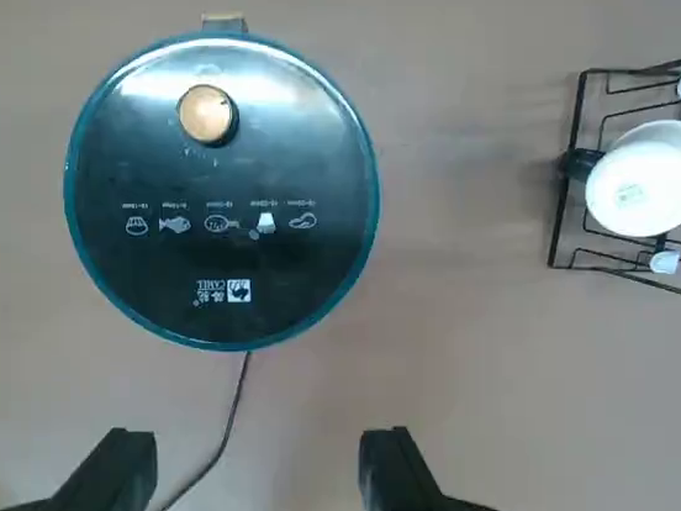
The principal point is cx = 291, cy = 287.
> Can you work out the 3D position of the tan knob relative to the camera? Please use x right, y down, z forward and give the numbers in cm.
(-5.0, -10.2, 28.2)
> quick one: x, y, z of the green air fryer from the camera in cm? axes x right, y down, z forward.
(-4.5, -6.4, 31.1)
